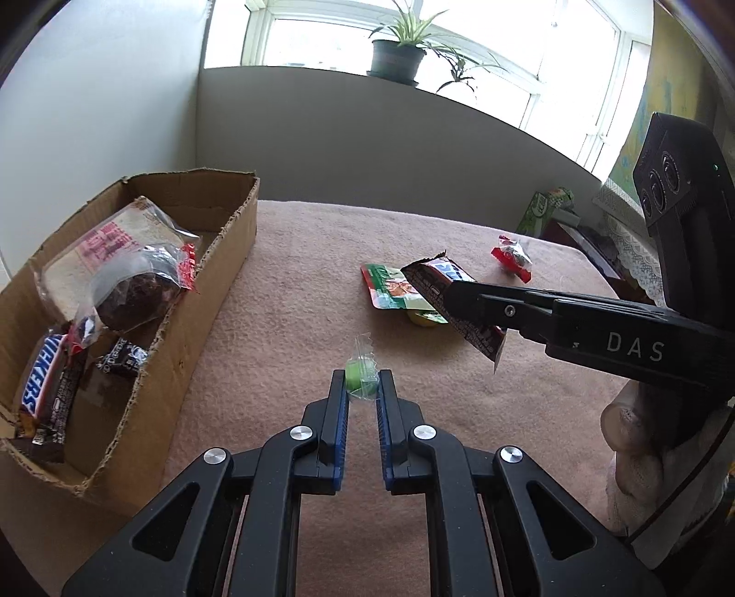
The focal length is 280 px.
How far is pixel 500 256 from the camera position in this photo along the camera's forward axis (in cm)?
29.0

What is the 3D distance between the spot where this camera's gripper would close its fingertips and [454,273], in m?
0.07

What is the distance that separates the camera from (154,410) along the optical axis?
8.8cm

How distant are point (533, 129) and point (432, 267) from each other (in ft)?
6.39

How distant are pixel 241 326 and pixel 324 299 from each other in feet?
0.22

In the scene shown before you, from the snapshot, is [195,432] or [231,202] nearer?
[195,432]

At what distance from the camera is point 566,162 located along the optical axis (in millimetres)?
753

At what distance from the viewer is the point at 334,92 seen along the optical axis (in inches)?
21.58

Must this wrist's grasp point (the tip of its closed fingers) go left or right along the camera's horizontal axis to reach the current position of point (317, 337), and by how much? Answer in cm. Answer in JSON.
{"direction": "left", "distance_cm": 3.0}

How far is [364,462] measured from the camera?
13.1cm

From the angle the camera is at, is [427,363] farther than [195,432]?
Yes

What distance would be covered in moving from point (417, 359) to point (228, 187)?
0.709ft

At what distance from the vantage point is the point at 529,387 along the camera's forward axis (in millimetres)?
188

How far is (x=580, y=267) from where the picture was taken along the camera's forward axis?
15.79 inches

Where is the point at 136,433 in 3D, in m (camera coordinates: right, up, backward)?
(-0.083, -0.047, -0.071)

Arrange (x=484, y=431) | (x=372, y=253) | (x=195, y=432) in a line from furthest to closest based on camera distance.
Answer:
(x=372, y=253) > (x=484, y=431) > (x=195, y=432)

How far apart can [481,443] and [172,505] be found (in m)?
0.16

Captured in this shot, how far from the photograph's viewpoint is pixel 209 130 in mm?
539

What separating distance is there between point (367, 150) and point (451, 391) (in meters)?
0.69

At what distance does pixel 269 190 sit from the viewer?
70.1 cm

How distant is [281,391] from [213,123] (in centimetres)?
71.2

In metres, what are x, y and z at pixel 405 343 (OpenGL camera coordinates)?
(0.031, -0.028, -0.199)

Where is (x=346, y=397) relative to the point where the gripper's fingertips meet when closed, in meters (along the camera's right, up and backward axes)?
(-0.006, 0.002, 0.034)

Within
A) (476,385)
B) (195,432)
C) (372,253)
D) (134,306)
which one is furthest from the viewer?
(372,253)

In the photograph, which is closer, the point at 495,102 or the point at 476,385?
the point at 476,385

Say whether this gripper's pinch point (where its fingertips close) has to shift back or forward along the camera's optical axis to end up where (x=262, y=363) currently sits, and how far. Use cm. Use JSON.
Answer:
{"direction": "forward", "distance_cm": 3.1}

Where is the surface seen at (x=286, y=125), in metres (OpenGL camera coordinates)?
(-0.190, 0.449, -0.584)
